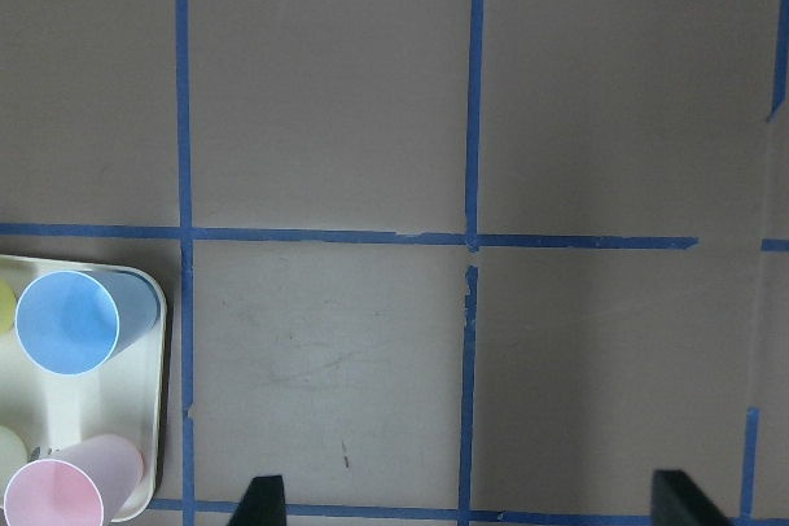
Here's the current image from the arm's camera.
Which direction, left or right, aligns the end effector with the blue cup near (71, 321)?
For the blue cup near (71, 321), it's left.
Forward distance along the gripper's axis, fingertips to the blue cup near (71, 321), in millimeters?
Close to 319 mm.
